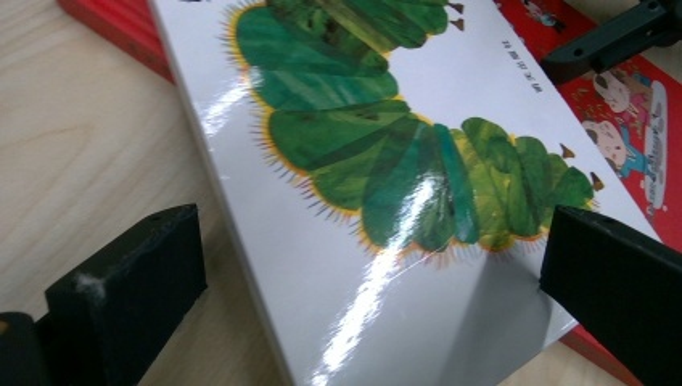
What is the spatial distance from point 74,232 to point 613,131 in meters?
0.211

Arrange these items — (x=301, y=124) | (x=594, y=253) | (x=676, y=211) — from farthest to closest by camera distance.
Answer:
1. (x=676, y=211)
2. (x=301, y=124)
3. (x=594, y=253)

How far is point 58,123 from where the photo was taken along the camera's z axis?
10.0 cm

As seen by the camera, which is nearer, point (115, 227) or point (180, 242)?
point (180, 242)

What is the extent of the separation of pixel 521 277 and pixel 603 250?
0.086ft

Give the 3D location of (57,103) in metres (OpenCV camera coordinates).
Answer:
(-0.083, -0.026, 0.101)

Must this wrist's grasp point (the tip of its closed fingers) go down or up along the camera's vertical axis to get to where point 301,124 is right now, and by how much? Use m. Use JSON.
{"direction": "up", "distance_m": 0.025}

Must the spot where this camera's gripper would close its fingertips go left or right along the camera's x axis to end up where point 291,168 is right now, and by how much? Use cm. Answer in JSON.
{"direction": "left", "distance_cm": 2.2}

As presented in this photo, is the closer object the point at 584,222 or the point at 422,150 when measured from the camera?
the point at 584,222

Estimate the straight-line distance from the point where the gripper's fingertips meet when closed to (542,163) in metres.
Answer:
0.058

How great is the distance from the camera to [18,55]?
0.340ft

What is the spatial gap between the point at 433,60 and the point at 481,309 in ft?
0.266

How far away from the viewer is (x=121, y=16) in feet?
0.352

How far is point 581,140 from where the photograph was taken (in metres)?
0.124

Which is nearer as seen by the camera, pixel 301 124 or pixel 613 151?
pixel 301 124

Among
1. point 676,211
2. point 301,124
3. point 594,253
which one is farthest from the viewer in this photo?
point 676,211

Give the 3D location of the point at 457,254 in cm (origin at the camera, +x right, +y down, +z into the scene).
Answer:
(3.1, 1.6, 9.0)

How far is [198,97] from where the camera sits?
0.287 ft

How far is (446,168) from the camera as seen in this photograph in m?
0.101

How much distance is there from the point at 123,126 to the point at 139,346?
7.2cm

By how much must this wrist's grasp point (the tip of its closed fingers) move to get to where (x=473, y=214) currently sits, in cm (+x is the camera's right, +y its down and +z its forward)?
(2.7, 0.0, -1.6)

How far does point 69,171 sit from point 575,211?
0.424 feet

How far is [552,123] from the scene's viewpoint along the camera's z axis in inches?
4.85

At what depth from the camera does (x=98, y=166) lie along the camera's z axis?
0.323 feet

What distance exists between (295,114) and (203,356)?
0.067 m

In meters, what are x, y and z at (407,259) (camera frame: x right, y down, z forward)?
(0.017, 0.017, 0.086)

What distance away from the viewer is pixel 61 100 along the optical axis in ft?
0.336
